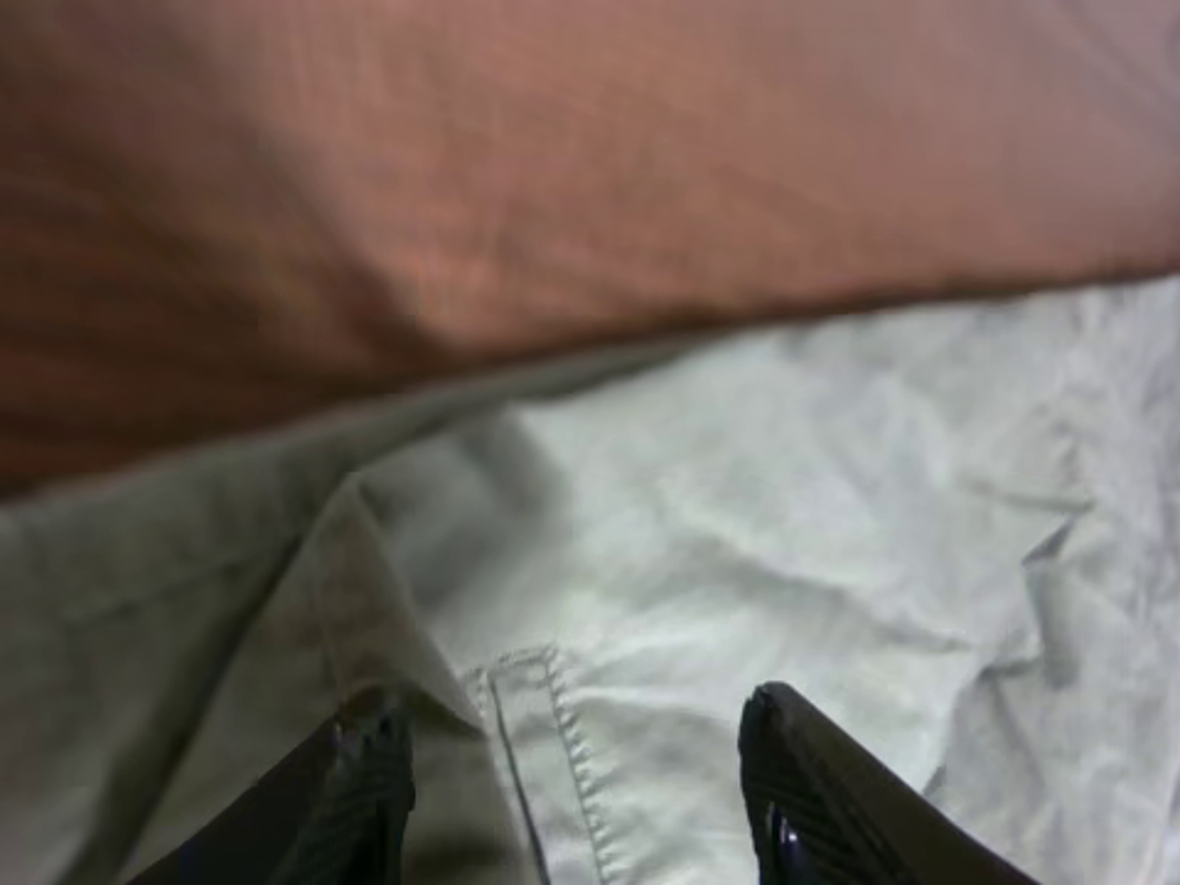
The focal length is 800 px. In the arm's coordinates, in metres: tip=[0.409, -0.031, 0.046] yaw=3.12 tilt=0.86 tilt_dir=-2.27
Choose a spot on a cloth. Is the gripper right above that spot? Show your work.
Cloth: pixel (925, 512)
Going straight down, the gripper lands at: (391, 680)
Gap right in the image ≈ 0.166 m
Gap up in the image ≈ 0.040 m
Image right, in the arm's axes = (cos(yaw), sin(yaw)) = (cos(3.12), sin(3.12)) = (-1.000, 0.022)
Image up, in the arm's axes = (-sin(yaw), cos(yaw)) = (-0.022, -1.000)
Move = gap right × image right + gap up × image up = 0.166 × (-1.000, 0.022) + 0.040 × (-0.022, -1.000) = (-0.167, -0.036) m
Goal = tip + move = (0.409, -0.031) + (-0.167, -0.036) = (0.242, -0.067) m
Distance to move = √((-0.167)² + (-0.036)²) = 0.171 m
Lined up (within 0.02 m)? 0.171 ≥ 0.02, so no
